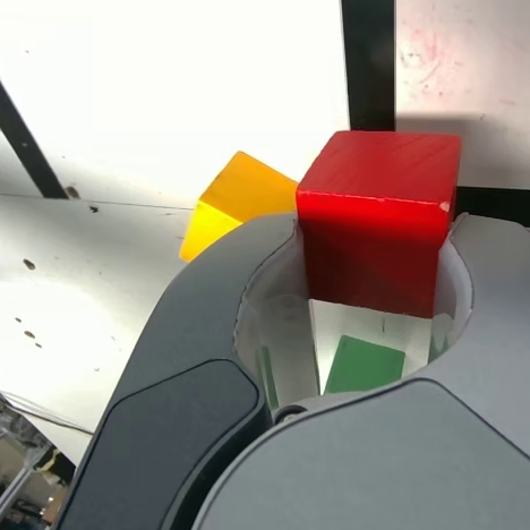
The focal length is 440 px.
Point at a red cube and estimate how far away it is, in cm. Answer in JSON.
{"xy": [375, 196], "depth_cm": 10.4}
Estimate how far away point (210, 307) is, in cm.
8.7
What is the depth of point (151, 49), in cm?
17.7
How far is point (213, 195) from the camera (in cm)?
17.5
